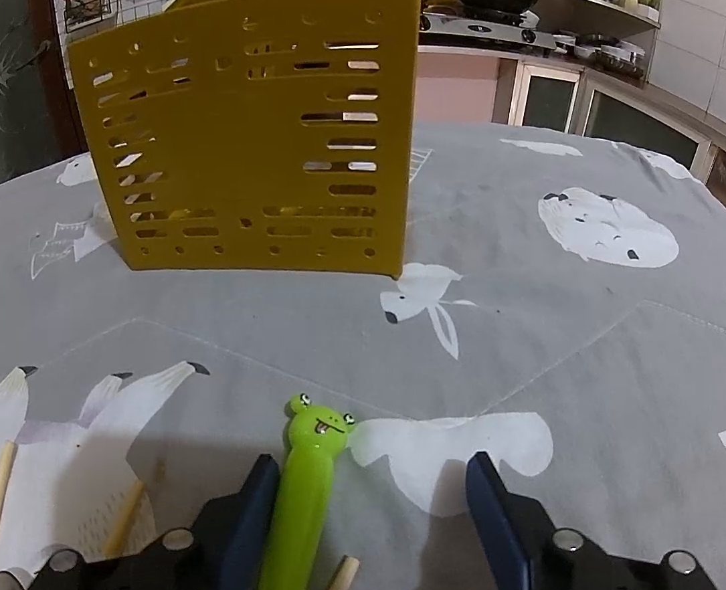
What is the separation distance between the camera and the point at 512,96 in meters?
1.186

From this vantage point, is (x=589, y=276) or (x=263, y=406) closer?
(x=263, y=406)

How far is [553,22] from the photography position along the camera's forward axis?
1.539m

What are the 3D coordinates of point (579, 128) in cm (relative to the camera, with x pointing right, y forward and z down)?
(79.7, 130.8, -65.5)

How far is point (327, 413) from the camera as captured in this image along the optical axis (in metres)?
0.129

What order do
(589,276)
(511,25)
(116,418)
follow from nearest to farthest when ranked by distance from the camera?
(116,418), (589,276), (511,25)

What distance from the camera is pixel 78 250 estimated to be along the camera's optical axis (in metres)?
0.220

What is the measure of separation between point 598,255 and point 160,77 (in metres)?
0.240

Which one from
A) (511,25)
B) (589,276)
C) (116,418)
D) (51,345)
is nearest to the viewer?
(116,418)

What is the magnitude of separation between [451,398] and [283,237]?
104 mm

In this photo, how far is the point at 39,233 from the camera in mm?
243

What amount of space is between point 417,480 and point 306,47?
15.6 centimetres

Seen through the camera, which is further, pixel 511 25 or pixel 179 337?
pixel 511 25

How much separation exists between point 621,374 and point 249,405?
0.151m

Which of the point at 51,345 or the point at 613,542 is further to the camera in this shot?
the point at 51,345

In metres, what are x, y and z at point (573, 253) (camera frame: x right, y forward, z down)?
(0.118, 0.212, -0.027)

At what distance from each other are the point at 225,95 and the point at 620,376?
0.199 m

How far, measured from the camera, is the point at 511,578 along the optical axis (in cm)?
6.2

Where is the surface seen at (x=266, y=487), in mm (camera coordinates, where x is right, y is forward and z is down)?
(-26, 98, 50)

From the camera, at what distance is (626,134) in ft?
3.742

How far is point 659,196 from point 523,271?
8.53 inches

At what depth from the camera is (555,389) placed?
144 millimetres

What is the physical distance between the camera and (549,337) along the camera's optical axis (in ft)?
0.539
